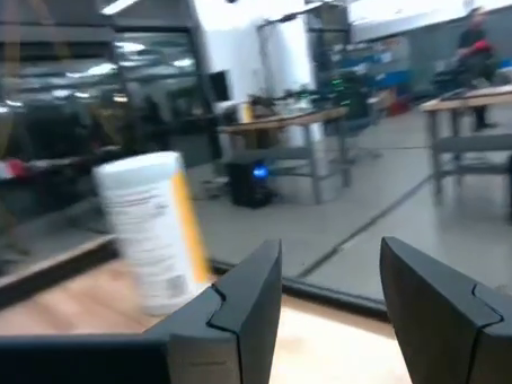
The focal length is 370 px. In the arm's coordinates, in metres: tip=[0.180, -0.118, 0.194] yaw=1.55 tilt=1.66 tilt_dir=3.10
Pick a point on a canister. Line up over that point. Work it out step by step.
Canister: pixel (147, 238)
Spot straight below the gripper: below the image
Gap right in the image ≈ -0.234 m
Gap up in the image ≈ 0.338 m
Image right, in the arm's axes = (cos(yaw), sin(yaw)) = (cos(1.55), sin(1.55)) = (0.021, 1.000)
Image up, in the arm's axes = (-sin(yaw), cos(yaw)) = (-1.000, 0.021)
Move = gap right * image right + gap up * image up = -0.234 * (0.021, 1.000) + 0.338 * (-1.000, 0.021) = (-0.343, -0.227) m
Goal = tip + move = (0.180, -0.118) + (-0.343, -0.227) = (-0.163, -0.345) m
Distance to move = sqrt((-0.343)^2 + (-0.227)^2) = 0.411 m
Lined up to begin with (within 0.02 m)? 0.411 >= 0.02, so no
